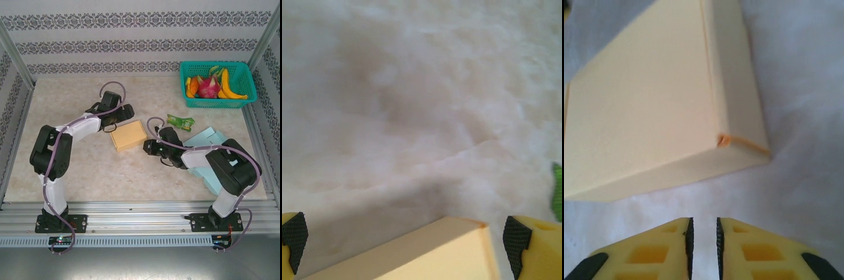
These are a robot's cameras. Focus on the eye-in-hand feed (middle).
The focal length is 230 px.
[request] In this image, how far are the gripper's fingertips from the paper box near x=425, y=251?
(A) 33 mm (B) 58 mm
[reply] B
